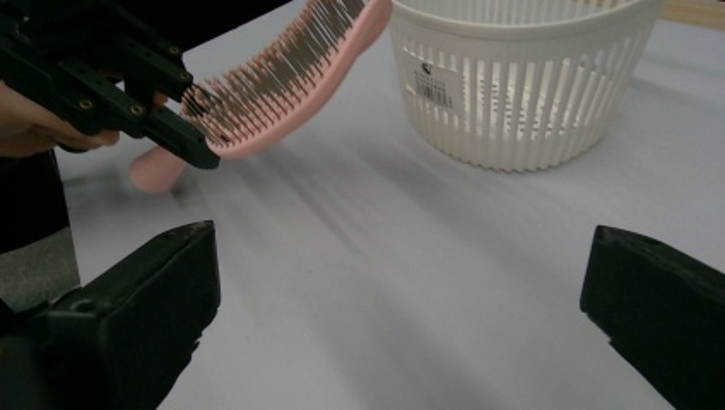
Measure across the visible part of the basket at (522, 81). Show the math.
True size: about 13.2 cm
Edges: (400, 85), (626, 85)
Size in the image = 626 - 400 = 226 px
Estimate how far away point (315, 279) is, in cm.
22.4
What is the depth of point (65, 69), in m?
0.19
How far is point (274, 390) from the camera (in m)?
0.19
